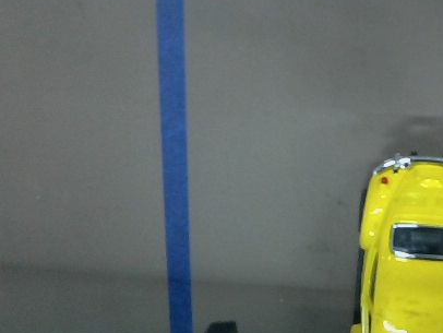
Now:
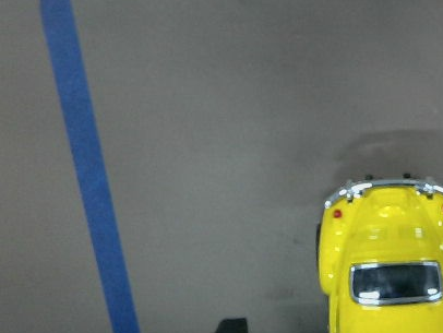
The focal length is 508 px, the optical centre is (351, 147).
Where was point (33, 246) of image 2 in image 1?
[110, 178]
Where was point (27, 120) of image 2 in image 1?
[126, 68]
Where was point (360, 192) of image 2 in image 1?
[406, 164]
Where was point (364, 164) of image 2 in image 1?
[410, 142]
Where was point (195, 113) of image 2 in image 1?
[273, 80]
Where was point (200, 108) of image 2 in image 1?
[277, 76]
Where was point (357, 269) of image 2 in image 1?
[398, 227]
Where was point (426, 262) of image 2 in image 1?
out of view
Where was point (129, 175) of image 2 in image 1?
[206, 126]
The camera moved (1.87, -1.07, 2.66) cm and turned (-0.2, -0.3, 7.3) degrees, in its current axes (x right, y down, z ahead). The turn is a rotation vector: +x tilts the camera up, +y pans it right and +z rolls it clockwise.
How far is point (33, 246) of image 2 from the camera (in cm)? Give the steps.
Same point in image 1: (110, 178)
Lens distortion: small
With the camera's turn undone = (110, 178) rotated by (0.2, 0.3, -7.3) degrees = (119, 206)
Shift in x = 119 - 33 = 86 px
Pixels from centre = 119 - 351 = -232 px
Depth = (focal length × move right - pixels from centre × move ahead) / shift = (508 × 1.87 - (-232) × 2.66) / 86 = (949.96 - (-617.12)) / 86 = 1567.08 / 86 = 18.2 cm
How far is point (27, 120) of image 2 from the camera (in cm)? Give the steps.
Same point in image 1: (126, 68)
Lens distortion: small
With the camera's turn undone = (126, 68) rotated by (0.2, 0.3, -7.3) degrees = (121, 95)
Shift in x = 121 - 27 = 94 px
Pixels from centre = 121 - 351 = -230 px
Depth = (focal length × move right - pixels from centre × move ahead) / shift = (508 × 1.87 - (-230) × 2.66) / 94 = (949.96 - (-611.8)) / 94 = 1561.76 / 94 = 16.6 cm
